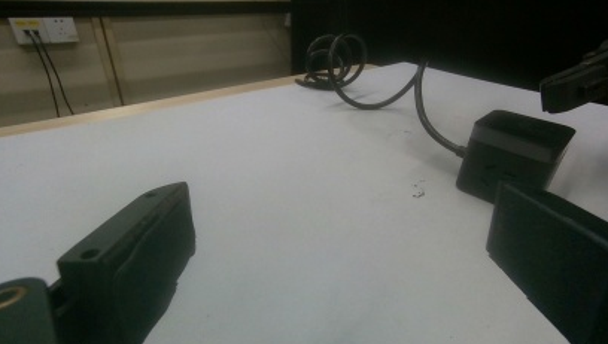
[request] How far from the camera would you say the box @ (516, 149) is, in cm? Just the number.
[reply] 22.7
[request] the depth at the wall socket @ (45, 29), in cm? Just the number.
[reply] 109.3
[request] Now determine: the spot at pixel (331, 20) or the spot at pixel (23, 228), which is farther from the camera?
[reply] spot at pixel (331, 20)
